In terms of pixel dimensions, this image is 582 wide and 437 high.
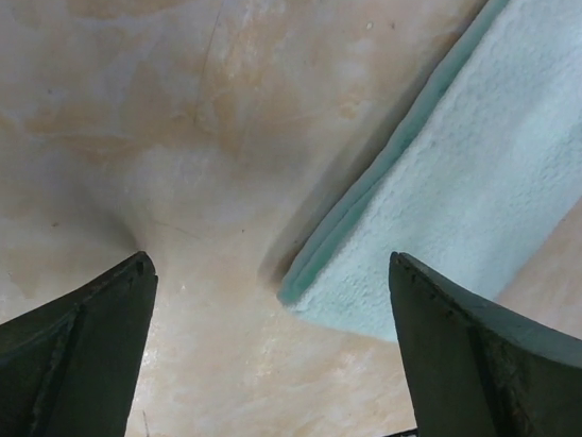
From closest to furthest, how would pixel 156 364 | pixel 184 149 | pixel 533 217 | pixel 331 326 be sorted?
pixel 184 149, pixel 156 364, pixel 331 326, pixel 533 217

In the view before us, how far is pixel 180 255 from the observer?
0.529 feet

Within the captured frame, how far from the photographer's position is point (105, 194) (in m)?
0.14

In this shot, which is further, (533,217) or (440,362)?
(533,217)

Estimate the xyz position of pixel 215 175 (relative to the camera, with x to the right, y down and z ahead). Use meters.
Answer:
(-0.025, -0.014, 0.150)

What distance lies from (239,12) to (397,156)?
0.08 metres

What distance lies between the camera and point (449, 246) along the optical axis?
220mm

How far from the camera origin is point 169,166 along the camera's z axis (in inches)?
5.54

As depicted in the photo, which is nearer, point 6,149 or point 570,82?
point 6,149

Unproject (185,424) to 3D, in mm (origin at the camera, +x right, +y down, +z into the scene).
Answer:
(-50, 97, 217)

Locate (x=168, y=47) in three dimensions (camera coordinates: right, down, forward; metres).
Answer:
(-0.033, -0.046, 0.121)

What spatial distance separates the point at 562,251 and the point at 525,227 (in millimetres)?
82

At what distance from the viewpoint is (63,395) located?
8.3 centimetres

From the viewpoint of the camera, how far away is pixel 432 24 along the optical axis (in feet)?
0.52

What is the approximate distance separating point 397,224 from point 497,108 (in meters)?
0.06

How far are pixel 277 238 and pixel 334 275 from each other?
28 millimetres

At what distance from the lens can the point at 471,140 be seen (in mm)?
187

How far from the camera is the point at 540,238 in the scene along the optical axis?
265mm

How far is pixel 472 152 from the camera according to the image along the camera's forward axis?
19.2cm

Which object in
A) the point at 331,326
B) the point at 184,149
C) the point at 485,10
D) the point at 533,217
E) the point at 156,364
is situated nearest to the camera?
the point at 184,149

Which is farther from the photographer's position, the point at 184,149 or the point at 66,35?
the point at 184,149

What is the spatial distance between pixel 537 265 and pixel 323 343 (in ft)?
0.52

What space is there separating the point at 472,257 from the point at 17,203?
0.20 meters
